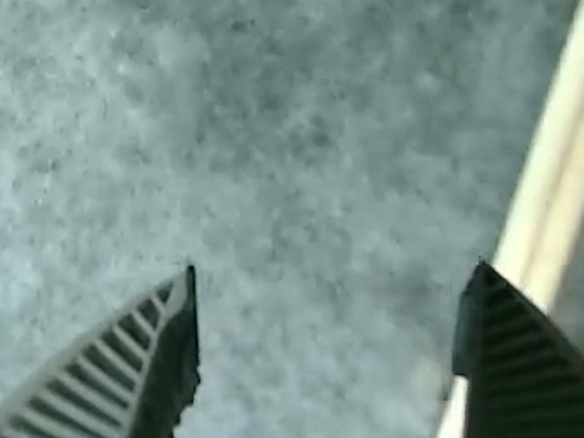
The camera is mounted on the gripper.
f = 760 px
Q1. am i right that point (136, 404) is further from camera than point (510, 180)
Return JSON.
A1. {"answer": false}

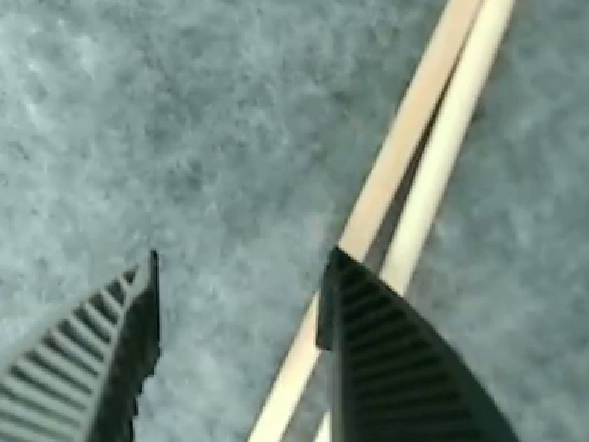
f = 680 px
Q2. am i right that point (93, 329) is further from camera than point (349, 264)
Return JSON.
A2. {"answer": false}

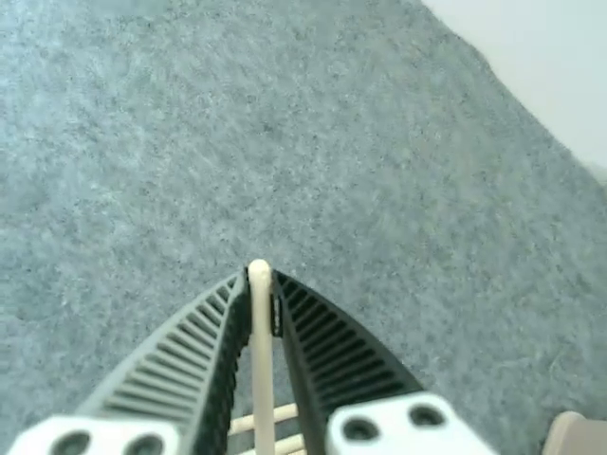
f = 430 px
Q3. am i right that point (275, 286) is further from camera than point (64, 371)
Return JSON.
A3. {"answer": false}

